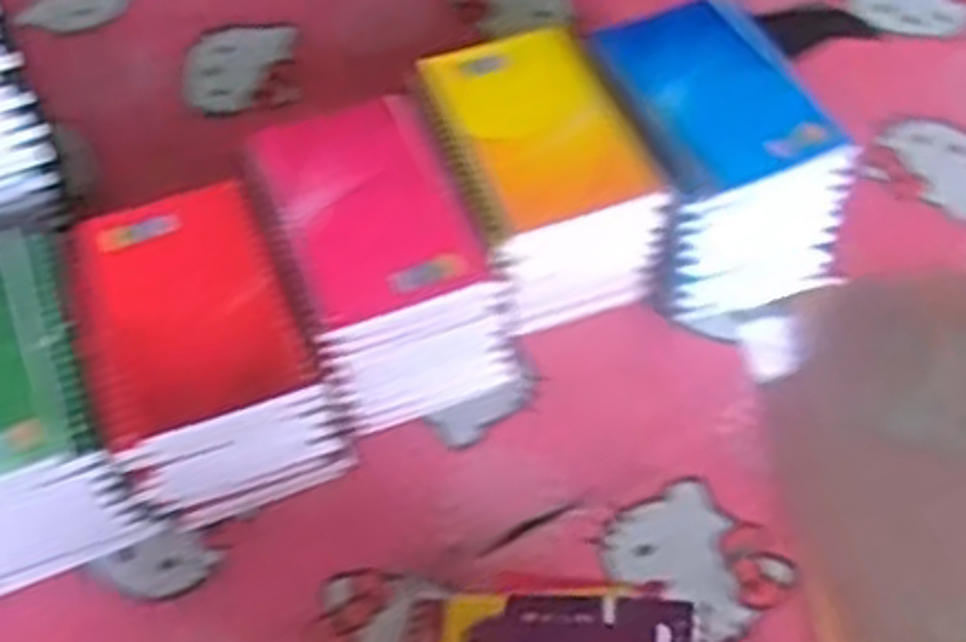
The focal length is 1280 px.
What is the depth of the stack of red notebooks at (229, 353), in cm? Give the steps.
Opposite edges: (139, 205), (252, 508)
Physical size: about 15.7 cm
Size in pixels = sqrt((252 - 139)^2 + (508 - 205)^2) = 323 px
Distance from the camera = focal length * physical size / size in pixels = 1280 * 15.7 / 323 = 62.2 cm
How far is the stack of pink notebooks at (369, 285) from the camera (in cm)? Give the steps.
Opposite edges: (330, 114), (451, 418)
Physical size: about 16.6 cm
Size in pixels = sqrt((451 - 330)^2 + (418 - 114)^2) = 327 px
Distance from the camera = focal length * physical size / size in pixels = 1280 * 16.6 / 327 = 65.0 cm
